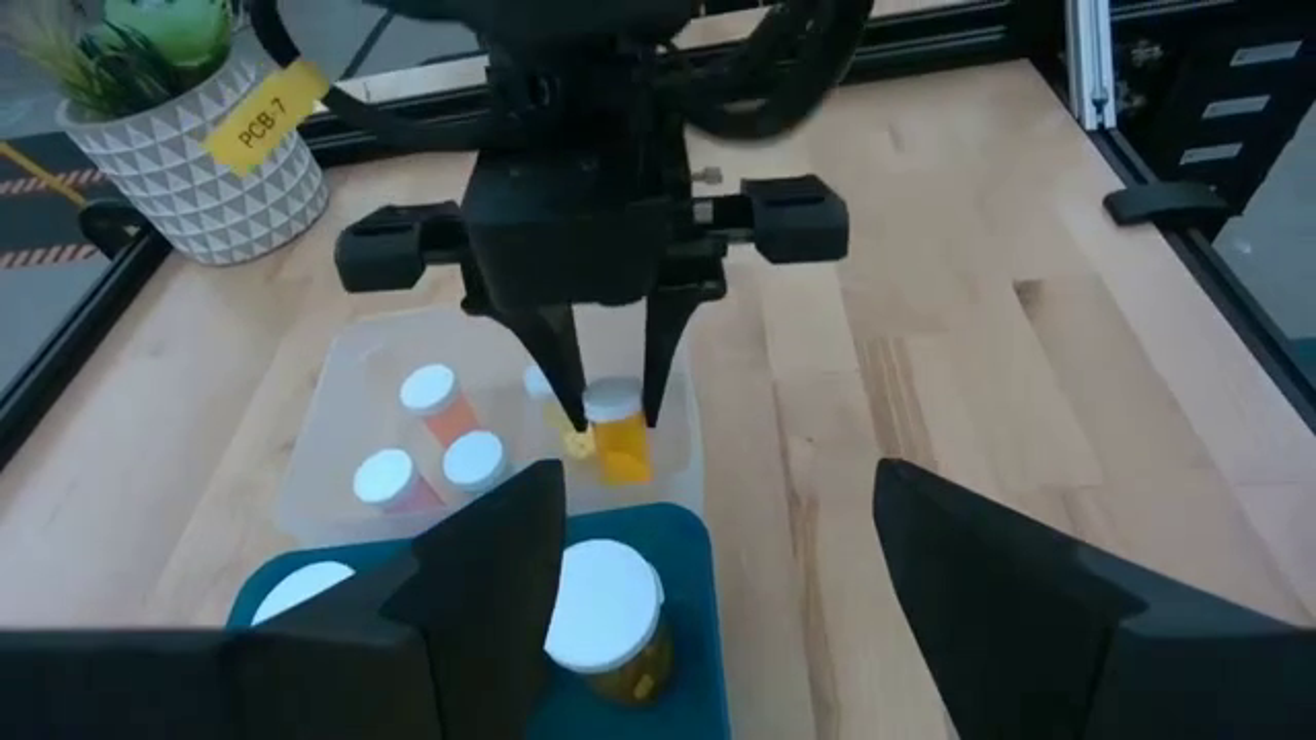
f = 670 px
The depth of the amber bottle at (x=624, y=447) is 28 cm.
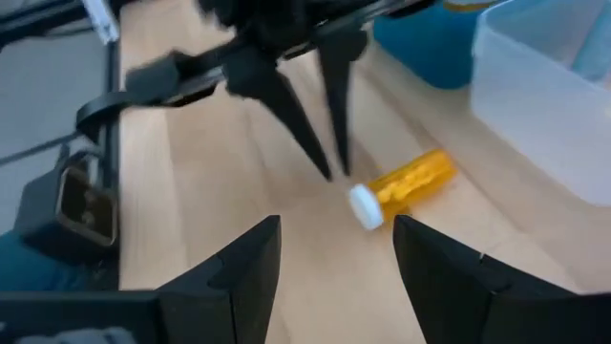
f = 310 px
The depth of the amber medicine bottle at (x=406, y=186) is 18 cm.
